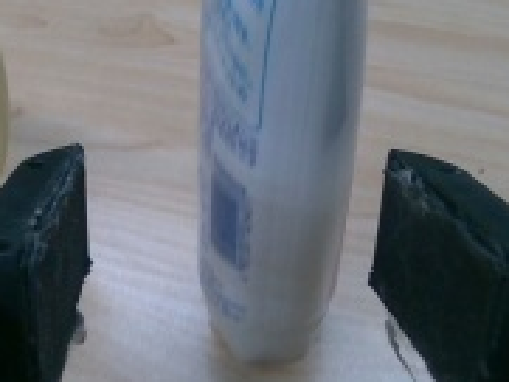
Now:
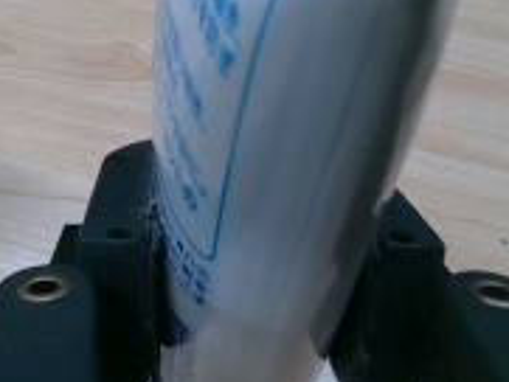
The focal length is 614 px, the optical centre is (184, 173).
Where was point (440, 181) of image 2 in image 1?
[427, 123]
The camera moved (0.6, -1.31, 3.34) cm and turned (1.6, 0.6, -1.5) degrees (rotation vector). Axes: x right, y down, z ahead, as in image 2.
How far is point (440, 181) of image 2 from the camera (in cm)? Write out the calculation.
Match in image 1: (427, 123)
Lens distortion: small
With the camera's turn undone = (427, 123) rotated by (-1.6, -0.6, 1.5) degrees = (420, 147)
Parallax in y = 147 - 181 = -34 px
Pixels from centre = 147 - 173 = -26 px
Depth = (focal length · move down - pixels from centre · move ahead) / parallax = (614 · (-1.31) - (-26) · 3.34) / (-34) = (-804.34 - (-86.84)) / (-34) = -717.5 / (-34) = 21.1 cm
